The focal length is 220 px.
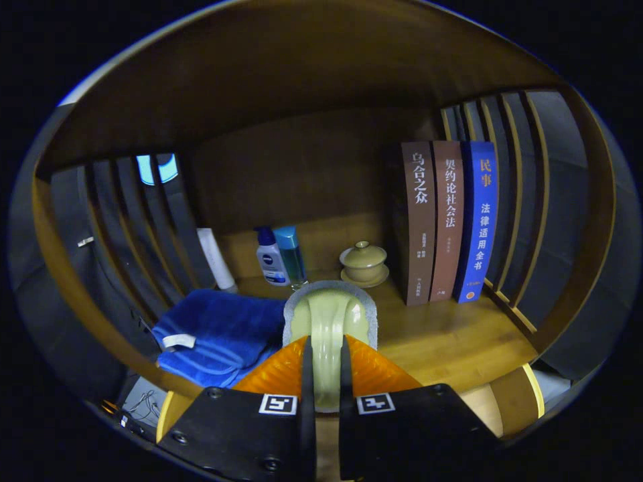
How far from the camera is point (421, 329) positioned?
255 mm

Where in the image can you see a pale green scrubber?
[329, 320]

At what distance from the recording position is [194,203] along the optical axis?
1.318ft

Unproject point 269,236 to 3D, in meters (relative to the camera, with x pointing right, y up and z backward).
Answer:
(-0.093, 0.009, -0.384)

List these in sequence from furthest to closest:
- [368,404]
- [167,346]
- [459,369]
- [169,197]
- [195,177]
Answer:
[195,177], [169,197], [167,346], [459,369], [368,404]

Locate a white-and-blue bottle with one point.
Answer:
[270,258]

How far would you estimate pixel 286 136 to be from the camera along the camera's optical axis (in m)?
0.354

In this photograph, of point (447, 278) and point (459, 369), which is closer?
point (459, 369)

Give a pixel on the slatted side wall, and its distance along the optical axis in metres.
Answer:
[143, 234], 0.258 metres

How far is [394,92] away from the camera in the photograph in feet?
0.792

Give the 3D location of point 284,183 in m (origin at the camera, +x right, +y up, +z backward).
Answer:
(-0.069, 0.124, -0.392)

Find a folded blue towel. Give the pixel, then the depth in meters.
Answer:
[215,337], 0.219 meters

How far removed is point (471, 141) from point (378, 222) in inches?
10.09

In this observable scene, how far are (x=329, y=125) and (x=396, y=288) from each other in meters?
0.351

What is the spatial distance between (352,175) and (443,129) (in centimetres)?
21.8

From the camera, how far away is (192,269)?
373mm

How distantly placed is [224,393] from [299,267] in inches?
12.87

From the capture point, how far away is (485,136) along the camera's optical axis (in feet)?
0.677

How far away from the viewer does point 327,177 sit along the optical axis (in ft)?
1.260

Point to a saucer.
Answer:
[365,284]

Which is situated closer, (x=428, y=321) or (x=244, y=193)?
(x=428, y=321)

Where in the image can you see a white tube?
(215, 258)

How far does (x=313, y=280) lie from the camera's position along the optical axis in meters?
0.426
